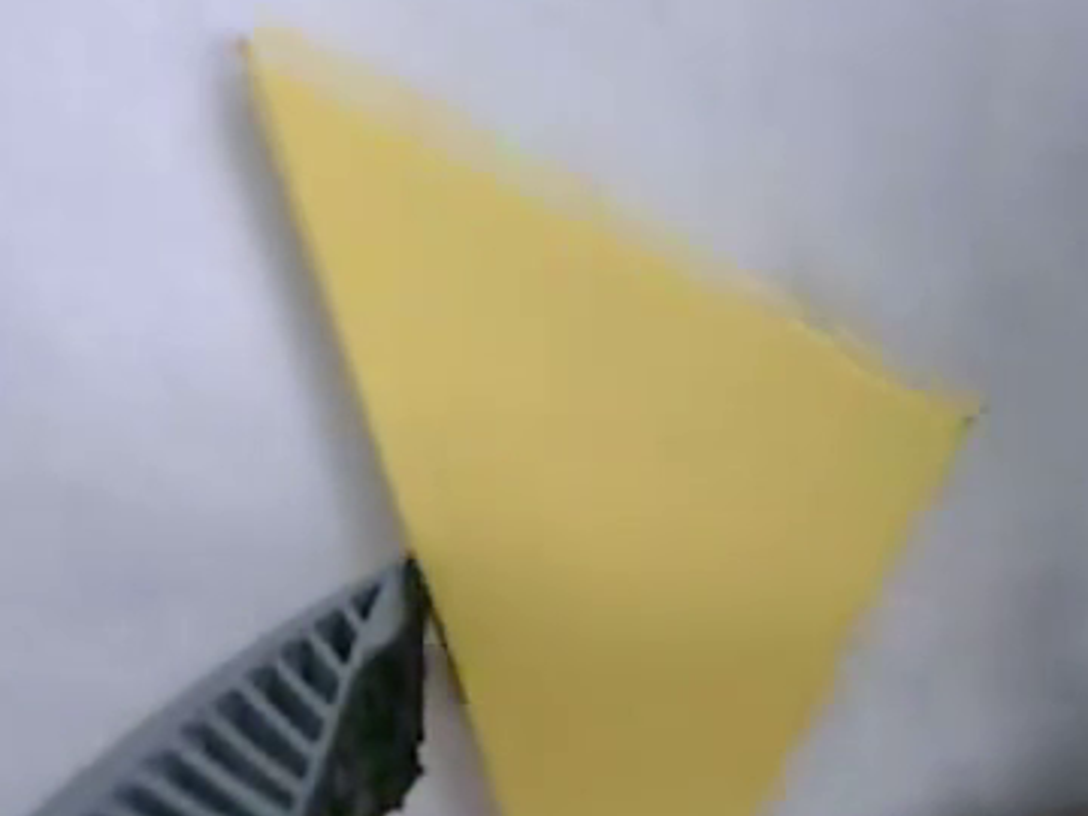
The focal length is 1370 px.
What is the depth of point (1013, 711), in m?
0.13
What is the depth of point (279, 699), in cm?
10.9
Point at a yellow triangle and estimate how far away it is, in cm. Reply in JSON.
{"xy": [660, 488], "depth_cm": 12.7}
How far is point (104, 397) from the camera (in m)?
0.13
